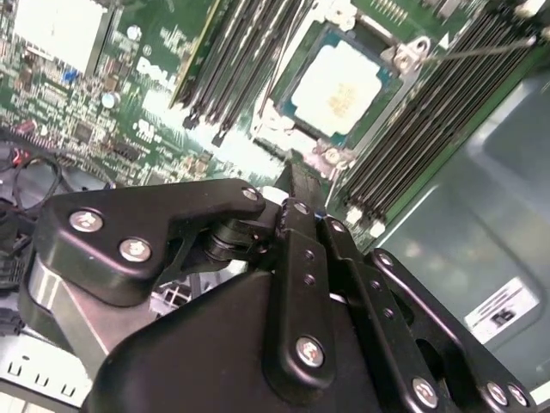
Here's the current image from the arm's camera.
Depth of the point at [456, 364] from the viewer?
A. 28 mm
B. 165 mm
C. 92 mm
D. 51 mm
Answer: C
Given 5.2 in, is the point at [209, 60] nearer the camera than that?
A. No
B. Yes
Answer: A
